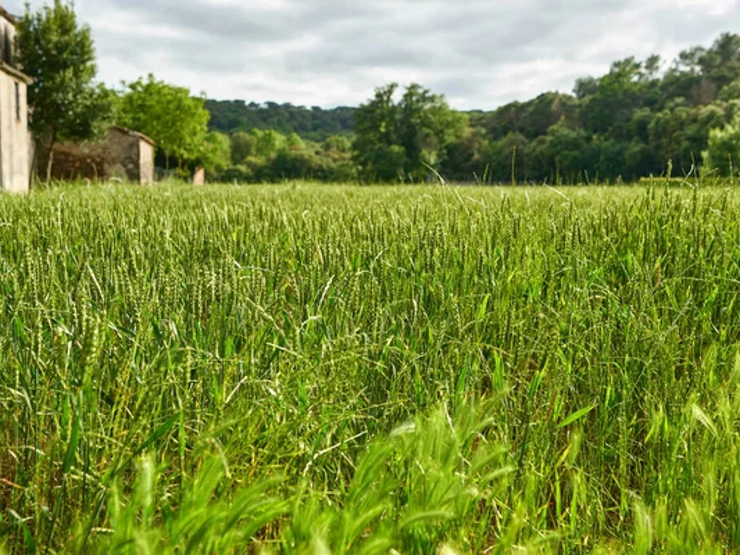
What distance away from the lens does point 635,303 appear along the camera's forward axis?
209cm

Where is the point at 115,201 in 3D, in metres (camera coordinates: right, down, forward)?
(-2.12, -0.63, 5.23)

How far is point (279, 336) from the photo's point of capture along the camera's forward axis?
2141mm

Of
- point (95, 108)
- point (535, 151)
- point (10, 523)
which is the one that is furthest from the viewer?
point (535, 151)

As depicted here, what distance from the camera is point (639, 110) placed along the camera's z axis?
7239cm

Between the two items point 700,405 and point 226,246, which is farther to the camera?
point 226,246

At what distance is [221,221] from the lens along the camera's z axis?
11.9 feet

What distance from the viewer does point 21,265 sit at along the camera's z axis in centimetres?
226

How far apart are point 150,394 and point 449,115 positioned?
73076mm

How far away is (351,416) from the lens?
1434 millimetres

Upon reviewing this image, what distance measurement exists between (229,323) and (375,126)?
69.5m

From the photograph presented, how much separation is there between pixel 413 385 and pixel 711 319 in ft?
4.16

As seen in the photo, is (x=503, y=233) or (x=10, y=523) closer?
(x=10, y=523)

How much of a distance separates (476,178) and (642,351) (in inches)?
70.2

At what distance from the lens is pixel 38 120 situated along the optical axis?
104 feet

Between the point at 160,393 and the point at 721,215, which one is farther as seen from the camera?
the point at 721,215

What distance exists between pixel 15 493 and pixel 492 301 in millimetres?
1592

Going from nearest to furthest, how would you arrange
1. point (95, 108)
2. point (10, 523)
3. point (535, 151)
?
point (10, 523) → point (95, 108) → point (535, 151)

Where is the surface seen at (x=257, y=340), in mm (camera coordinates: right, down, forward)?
(-345, 194, 1916)

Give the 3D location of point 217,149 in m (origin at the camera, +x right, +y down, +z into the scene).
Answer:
(-14.46, -12.16, 59.11)

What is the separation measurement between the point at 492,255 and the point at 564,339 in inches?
29.2

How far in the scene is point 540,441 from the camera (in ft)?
4.92

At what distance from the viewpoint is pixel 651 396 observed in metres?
1.69
